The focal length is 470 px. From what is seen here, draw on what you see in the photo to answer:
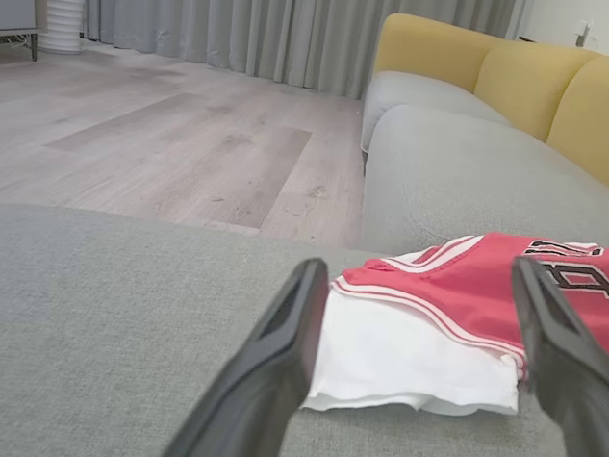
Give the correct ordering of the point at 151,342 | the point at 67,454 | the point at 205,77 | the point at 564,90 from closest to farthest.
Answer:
the point at 67,454 → the point at 151,342 → the point at 564,90 → the point at 205,77

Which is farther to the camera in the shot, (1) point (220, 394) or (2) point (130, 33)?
(2) point (130, 33)

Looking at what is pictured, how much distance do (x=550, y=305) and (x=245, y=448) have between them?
5.8cm

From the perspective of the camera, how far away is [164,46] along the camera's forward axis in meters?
3.742

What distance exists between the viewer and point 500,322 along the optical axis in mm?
305

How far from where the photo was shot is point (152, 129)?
200.5 centimetres

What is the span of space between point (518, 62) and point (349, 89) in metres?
1.816

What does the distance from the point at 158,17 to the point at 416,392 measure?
3.936 m

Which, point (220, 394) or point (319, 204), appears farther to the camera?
point (319, 204)

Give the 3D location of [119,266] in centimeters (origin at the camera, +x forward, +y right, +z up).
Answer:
(36.5, -12.6, -2.7)

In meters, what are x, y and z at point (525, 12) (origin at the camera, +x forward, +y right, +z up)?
(2.966, 1.485, 1.484)

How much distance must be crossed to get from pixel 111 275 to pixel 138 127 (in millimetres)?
1762

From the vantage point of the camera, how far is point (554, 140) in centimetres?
148.6

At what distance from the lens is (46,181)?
1.406 m

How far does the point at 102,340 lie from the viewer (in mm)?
286

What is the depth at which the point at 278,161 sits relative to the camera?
6.191ft

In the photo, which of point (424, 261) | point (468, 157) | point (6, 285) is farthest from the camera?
point (468, 157)

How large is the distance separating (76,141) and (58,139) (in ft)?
0.167

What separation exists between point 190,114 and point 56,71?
794 millimetres

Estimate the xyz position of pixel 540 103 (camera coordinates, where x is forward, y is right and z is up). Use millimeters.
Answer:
(1625, 873, 475)

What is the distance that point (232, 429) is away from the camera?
2.69 inches

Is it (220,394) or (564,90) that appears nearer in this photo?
(220,394)

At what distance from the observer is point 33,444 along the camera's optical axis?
0.221 metres
